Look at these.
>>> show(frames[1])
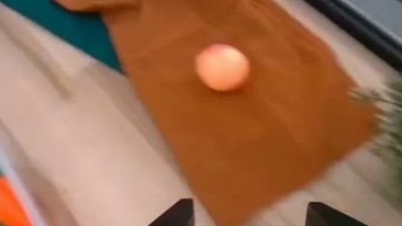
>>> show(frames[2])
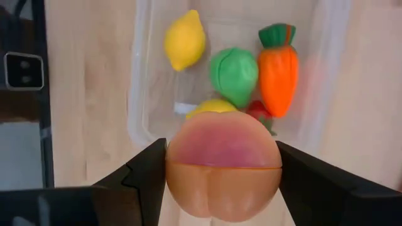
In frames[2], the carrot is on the right.
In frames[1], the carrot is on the left.
